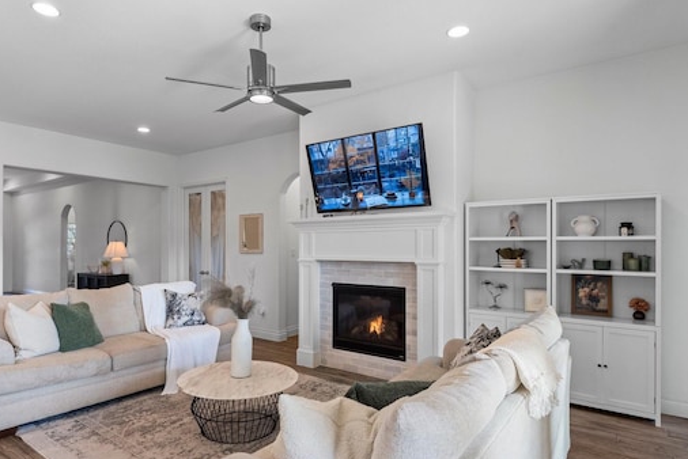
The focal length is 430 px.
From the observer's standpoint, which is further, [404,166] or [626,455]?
[404,166]

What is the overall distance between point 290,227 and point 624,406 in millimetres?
4495

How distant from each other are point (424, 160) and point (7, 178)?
9.91 metres

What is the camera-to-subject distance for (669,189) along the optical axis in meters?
3.57

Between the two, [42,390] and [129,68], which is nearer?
[42,390]

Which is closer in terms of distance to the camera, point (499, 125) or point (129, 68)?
point (129, 68)

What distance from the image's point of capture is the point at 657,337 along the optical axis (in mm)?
3315

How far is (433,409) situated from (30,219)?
1203 centimetres

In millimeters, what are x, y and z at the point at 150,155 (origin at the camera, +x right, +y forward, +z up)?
(-3140, 6738, 1192)

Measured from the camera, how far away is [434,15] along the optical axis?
2.96 m

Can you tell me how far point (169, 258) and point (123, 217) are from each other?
1.67 metres

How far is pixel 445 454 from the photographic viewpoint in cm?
111

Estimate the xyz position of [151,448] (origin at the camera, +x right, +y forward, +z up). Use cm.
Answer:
(-126, 265, -143)

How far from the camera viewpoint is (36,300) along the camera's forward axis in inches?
137

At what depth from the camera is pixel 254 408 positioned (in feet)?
10.9

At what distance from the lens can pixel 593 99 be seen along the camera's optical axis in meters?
3.87

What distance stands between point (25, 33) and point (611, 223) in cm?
482

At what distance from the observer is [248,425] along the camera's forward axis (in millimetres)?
3043

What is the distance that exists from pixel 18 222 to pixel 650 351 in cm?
1290

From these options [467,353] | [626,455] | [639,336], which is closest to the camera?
[467,353]

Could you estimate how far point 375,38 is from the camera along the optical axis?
128 inches

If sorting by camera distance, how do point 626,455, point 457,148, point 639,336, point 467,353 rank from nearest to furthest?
point 467,353
point 626,455
point 639,336
point 457,148

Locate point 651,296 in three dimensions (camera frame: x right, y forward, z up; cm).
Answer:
(247, 360, -55)
